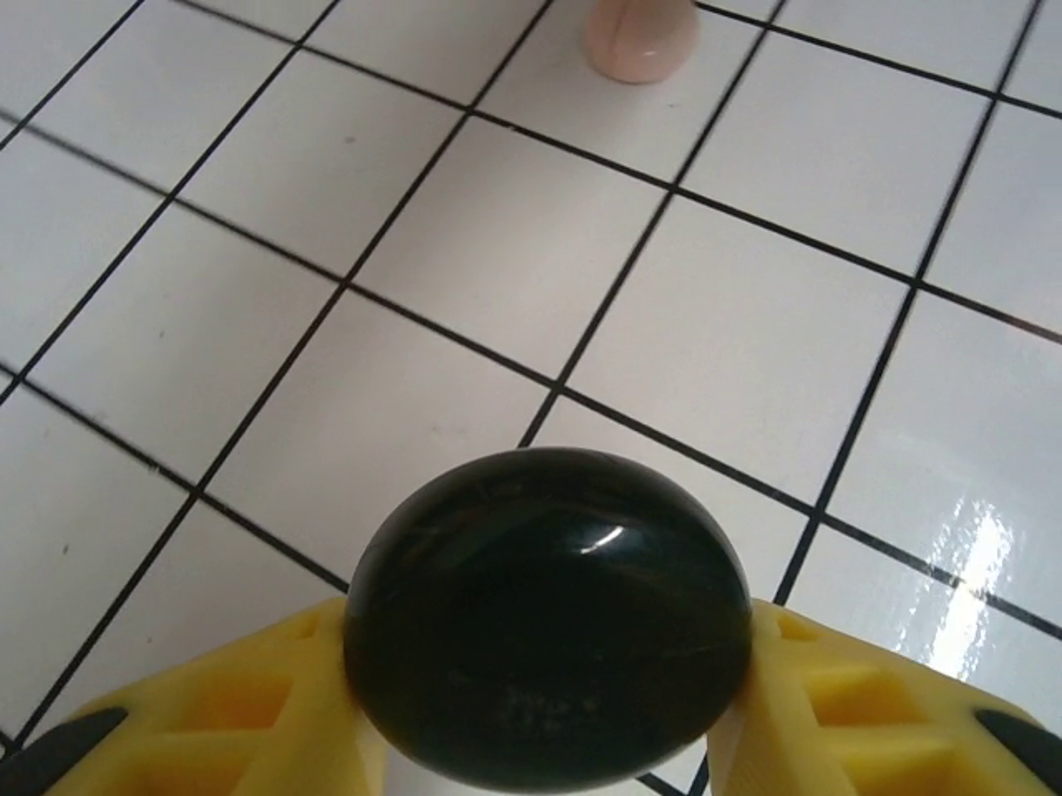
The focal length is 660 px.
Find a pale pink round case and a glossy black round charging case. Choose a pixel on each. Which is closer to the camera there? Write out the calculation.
Pale pink round case: pixel (639, 33), depth ≈ 27.6 cm
Glossy black round charging case: pixel (548, 614), depth ≈ 6.7 cm
Depths: 6.7 < 27.6
Closer: glossy black round charging case
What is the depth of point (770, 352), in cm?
24.2
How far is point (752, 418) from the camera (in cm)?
23.5
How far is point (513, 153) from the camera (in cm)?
28.5
